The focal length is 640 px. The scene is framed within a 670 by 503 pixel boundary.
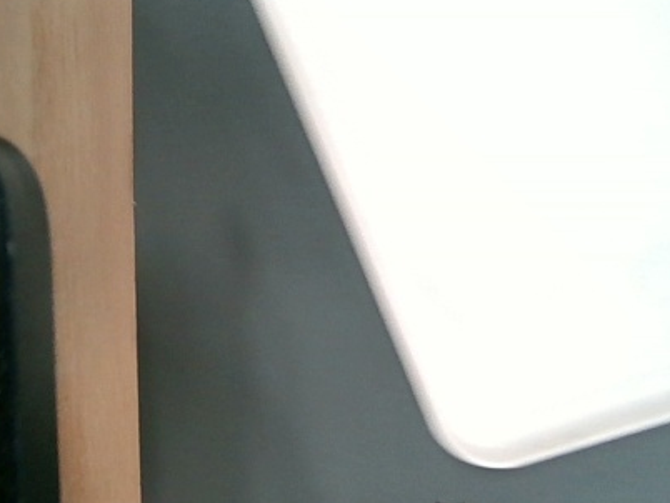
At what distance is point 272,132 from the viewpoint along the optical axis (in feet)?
1.246

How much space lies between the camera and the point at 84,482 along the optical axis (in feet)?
0.548

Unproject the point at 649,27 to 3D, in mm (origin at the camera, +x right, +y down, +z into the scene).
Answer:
(157, -112, 343)

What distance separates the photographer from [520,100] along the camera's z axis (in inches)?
13.95

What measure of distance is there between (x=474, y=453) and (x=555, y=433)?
0.148 feet

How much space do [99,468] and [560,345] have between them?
0.852 feet

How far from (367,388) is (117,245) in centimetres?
21.6

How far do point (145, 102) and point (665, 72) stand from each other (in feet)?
0.941

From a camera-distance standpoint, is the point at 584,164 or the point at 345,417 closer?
the point at 584,164

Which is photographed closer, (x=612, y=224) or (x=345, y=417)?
(x=612, y=224)

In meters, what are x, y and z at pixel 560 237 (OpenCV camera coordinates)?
(0.119, -0.007, 0.352)

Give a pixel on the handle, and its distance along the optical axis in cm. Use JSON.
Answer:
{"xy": [17, 393], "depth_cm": 10.1}

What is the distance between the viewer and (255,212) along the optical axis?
38.3 centimetres

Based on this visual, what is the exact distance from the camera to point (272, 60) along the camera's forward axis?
14.90 inches

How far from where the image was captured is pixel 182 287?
1.292 feet

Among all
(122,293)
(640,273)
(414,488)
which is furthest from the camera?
(414,488)

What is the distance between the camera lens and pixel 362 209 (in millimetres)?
371

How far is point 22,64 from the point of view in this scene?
156mm
